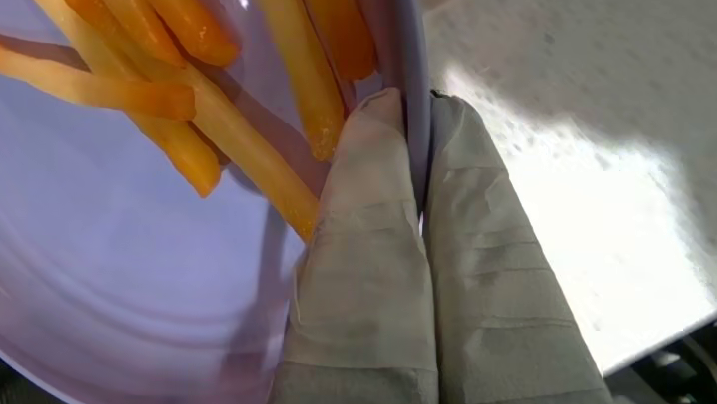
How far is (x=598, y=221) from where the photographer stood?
0.235 metres

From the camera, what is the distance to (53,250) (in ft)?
0.646

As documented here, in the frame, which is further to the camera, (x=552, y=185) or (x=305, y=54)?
(x=552, y=185)

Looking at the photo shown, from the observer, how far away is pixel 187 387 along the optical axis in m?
0.183

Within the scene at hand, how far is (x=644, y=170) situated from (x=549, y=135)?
0.033 metres

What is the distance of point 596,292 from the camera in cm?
24.9

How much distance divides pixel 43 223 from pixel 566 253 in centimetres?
18.2

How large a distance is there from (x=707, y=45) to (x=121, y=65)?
0.558 ft

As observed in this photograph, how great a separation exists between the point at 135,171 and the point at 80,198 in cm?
2.1

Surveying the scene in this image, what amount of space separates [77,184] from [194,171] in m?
0.050

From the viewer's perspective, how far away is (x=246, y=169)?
0.527ft

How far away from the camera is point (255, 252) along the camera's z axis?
0.177 metres

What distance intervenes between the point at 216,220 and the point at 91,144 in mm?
47

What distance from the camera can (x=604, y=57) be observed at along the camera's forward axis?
0.205m

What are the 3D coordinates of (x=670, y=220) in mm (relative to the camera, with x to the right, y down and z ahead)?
(108, 6, 224)

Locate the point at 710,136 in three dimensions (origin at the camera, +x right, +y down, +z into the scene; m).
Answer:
(0.112, -0.021, 0.205)

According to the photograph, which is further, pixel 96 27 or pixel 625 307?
pixel 625 307

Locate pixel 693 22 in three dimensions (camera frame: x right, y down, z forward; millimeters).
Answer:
(101, -54, 190)

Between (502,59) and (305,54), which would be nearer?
(305,54)

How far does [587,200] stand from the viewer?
232mm

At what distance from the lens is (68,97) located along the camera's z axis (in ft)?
0.557
